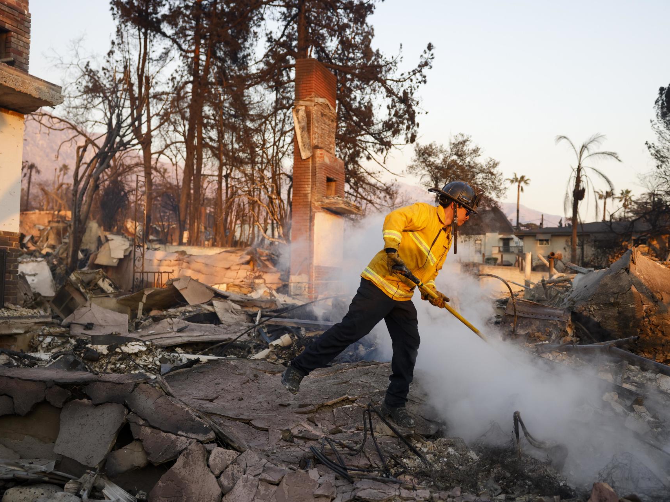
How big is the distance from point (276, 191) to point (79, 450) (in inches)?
678

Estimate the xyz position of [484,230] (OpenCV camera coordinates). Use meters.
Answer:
(12.99, -1.78, 44.14)

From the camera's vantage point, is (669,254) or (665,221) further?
(665,221)

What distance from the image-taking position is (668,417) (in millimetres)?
4385

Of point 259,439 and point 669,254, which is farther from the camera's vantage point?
point 669,254

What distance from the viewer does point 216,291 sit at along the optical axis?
11.5m

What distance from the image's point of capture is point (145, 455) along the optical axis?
3195 mm

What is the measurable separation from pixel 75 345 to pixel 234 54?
704 inches

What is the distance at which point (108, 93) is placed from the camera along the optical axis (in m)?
18.9

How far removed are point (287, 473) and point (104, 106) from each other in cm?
1931

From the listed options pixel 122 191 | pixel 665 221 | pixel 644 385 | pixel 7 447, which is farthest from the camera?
pixel 122 191

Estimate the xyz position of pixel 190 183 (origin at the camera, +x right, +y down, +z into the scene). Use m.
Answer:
(-6.62, -3.06, 23.07)

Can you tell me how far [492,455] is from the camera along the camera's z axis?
3.78m

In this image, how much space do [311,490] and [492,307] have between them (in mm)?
6841

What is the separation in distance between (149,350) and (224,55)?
18.5m

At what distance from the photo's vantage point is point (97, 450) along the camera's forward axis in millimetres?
3206

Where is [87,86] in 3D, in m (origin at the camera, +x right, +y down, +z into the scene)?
(-9.32, -6.21, 19.01)

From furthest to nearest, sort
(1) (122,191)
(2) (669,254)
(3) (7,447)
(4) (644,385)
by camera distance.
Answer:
(1) (122,191) > (2) (669,254) > (4) (644,385) > (3) (7,447)

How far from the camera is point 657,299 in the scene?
7.30m

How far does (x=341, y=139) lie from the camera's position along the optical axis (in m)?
20.0

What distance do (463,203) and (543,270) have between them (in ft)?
112

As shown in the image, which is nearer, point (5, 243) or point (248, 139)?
point (5, 243)

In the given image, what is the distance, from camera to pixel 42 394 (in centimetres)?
353
